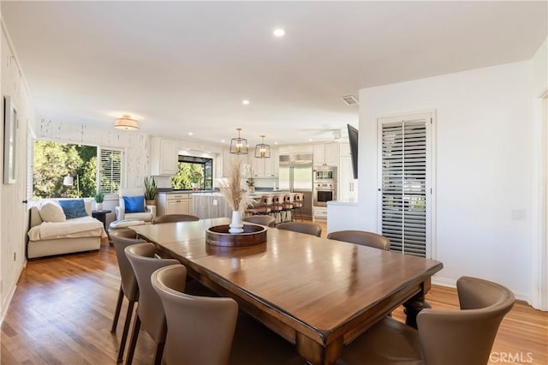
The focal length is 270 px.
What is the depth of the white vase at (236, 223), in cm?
211.5
